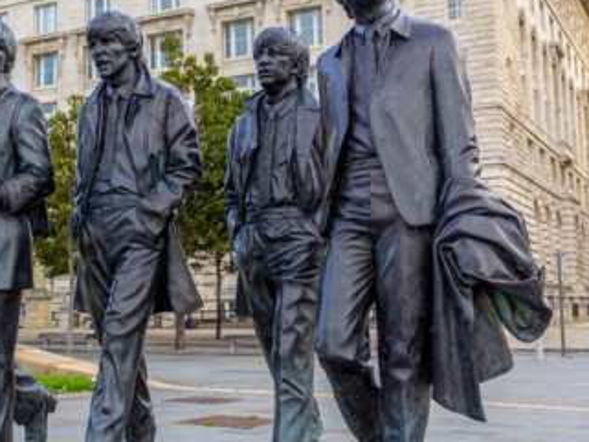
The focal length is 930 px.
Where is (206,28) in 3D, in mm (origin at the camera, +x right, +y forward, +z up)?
(-4624, 48680, 10148)

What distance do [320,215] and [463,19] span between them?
39604 millimetres

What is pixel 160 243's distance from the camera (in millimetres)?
5206

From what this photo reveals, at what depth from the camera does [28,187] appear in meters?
5.29

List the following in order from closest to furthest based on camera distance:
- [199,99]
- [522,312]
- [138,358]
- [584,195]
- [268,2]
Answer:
[522,312], [138,358], [199,99], [268,2], [584,195]

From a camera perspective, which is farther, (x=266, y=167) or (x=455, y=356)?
(x=266, y=167)

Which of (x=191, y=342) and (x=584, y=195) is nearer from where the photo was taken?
(x=191, y=342)

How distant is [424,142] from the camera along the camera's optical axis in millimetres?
4292

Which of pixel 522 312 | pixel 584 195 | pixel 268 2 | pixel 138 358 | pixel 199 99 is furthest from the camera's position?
pixel 584 195

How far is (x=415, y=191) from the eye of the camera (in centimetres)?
420

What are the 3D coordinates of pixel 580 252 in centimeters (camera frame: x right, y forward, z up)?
(1849, 6284, -199)

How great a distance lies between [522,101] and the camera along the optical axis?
47293mm

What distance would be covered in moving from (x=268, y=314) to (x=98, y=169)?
1.30 meters

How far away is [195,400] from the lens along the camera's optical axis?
1110 centimetres

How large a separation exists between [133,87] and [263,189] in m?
0.98

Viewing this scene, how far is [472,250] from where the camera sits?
3939mm

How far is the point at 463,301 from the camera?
401 cm

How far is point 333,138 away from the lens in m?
4.48

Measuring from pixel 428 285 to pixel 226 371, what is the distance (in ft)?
46.1

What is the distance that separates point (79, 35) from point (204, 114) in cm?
2440

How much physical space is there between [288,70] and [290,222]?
889mm

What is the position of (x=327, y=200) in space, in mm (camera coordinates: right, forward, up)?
(154, 4456, 96)

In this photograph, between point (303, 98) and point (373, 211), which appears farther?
point (303, 98)
